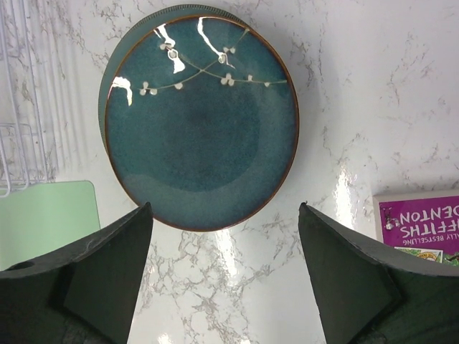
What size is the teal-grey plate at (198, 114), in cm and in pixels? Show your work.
Real span: about 22.8 cm
Edge pixels: (162, 14), (237, 222)
Span in pixels = sqrt((237 - 162)^2 + (222 - 14)^2) = 221 px
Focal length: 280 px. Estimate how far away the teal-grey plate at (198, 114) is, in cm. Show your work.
Depth = focal length * real span / span in pixels = 280 * 22.8 / 221 = 28.9 cm
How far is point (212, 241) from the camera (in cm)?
33.5
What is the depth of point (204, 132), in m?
0.300
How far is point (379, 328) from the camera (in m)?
0.072
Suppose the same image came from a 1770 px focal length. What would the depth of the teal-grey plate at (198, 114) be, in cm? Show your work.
Depth = focal length * real span / span in pixels = 1770 * 22.8 / 221 = 182.6 cm
